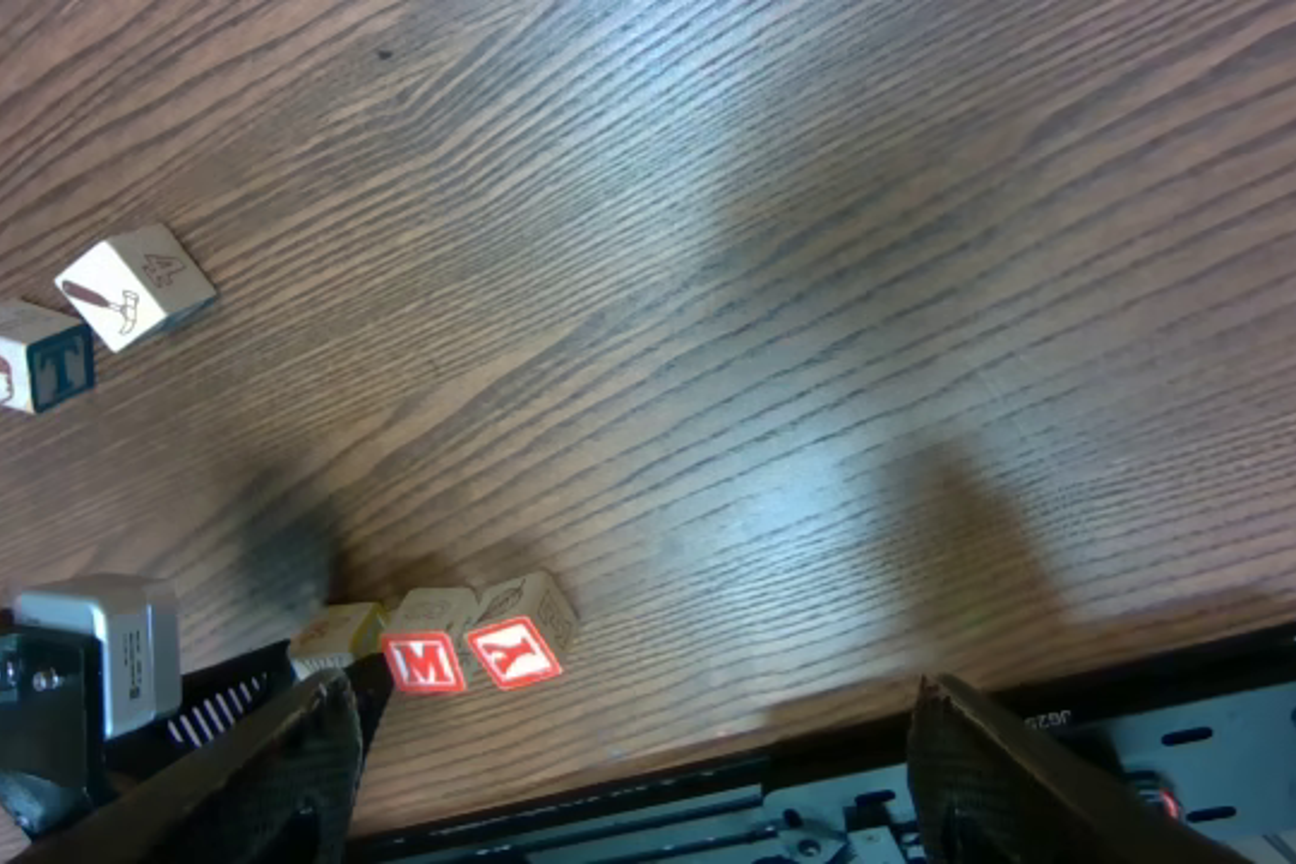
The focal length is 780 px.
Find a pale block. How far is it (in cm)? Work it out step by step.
Location: (522, 627)
Endpoints: (474, 656), (570, 608)
Span in the image = √((570 - 474)² + (656 - 608)²) = 107 px
True span ≈ 4.2 cm
Depth = focal length × true span / span in the image = 780 × 4.2 / 107 = 30.6 cm
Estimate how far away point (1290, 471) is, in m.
0.251
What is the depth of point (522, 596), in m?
0.306
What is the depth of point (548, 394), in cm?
28.4
